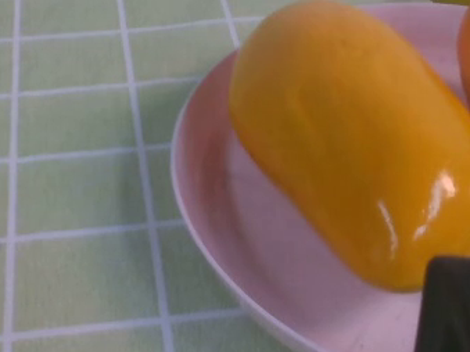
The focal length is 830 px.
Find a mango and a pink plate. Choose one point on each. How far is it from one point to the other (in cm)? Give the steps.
Mango: at (341, 112), depth ≈ 24.5 cm
Pink plate: at (354, 327), depth ≈ 25.1 cm
Offset in the image plane ≈ 6.4 cm
Depth offset = 25.1 − 24.5 = 0.6 cm
Straight-line distance = √(offset in the image plane² + depth offset²) = √(6.4² + 0.6²) = 6.4 cm
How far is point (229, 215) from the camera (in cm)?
28.6
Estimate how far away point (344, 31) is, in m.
0.265
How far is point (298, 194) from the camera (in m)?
0.250
